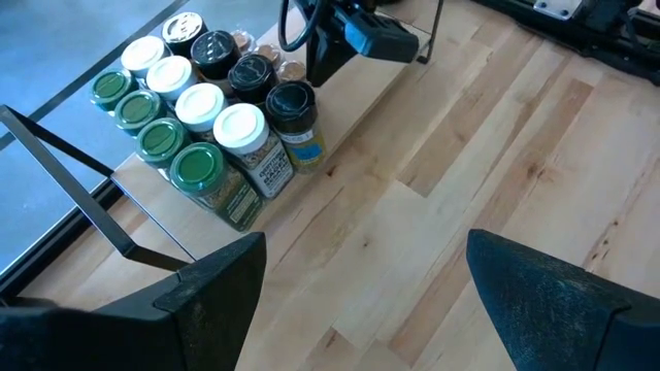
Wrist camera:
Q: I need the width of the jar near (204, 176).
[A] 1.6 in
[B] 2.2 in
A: A
